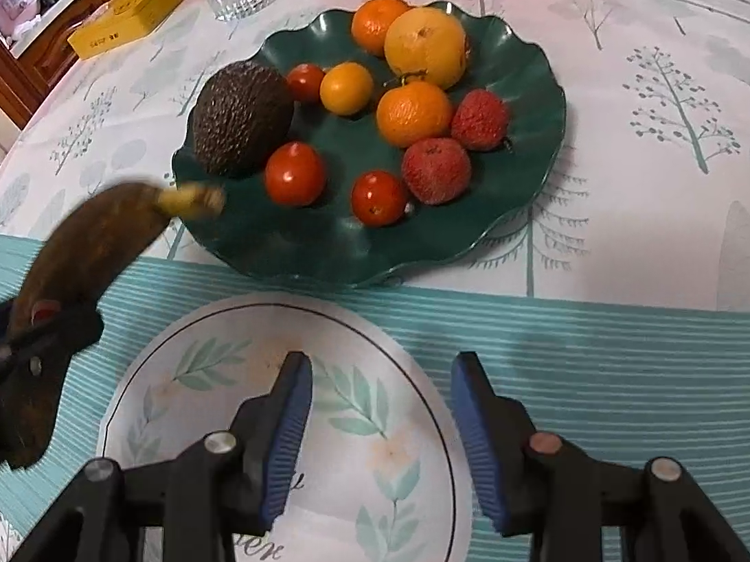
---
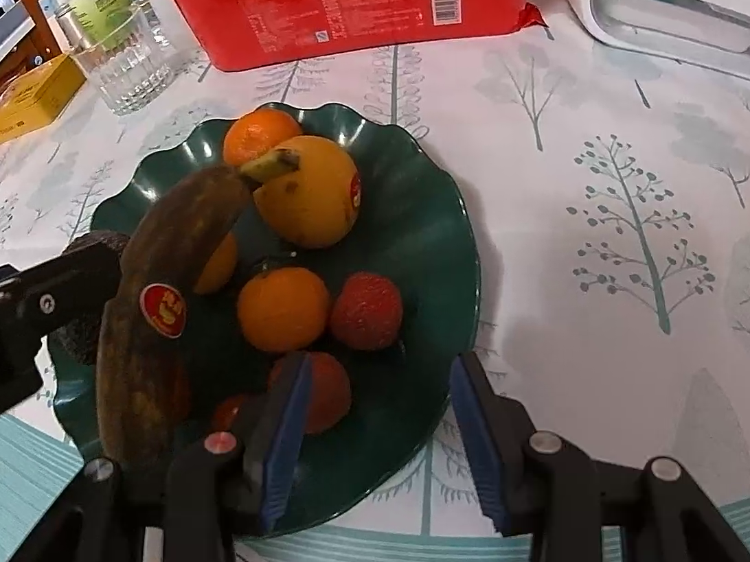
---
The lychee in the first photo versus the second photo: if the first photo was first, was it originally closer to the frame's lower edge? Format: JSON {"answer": "no"}
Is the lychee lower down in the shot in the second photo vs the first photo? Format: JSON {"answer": "yes"}
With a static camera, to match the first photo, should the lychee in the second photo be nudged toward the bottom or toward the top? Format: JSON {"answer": "toward the top"}
